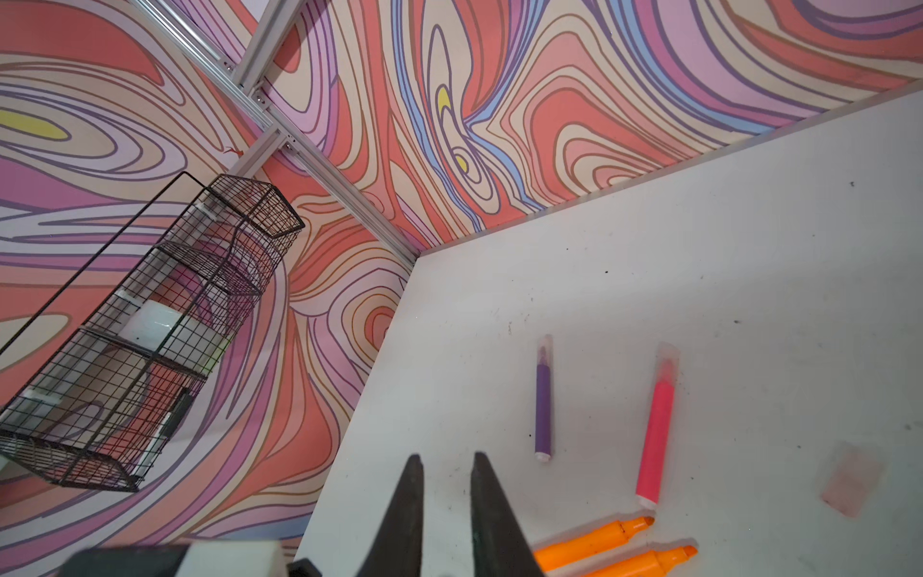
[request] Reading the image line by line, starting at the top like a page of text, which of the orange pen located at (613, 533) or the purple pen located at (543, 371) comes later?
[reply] the orange pen
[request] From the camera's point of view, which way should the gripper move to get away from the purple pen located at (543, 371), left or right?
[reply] left
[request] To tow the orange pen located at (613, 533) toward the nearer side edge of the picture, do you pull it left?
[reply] no
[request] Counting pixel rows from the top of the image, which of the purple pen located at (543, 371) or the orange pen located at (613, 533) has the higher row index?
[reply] the orange pen
